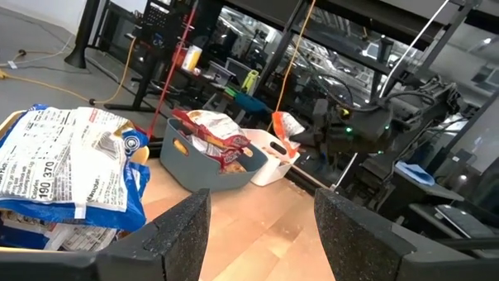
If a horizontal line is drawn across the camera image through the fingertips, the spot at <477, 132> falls above it.
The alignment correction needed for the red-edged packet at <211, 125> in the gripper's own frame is 5.5cm to the left and 5.9cm down.
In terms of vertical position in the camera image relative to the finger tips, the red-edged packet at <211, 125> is further up.
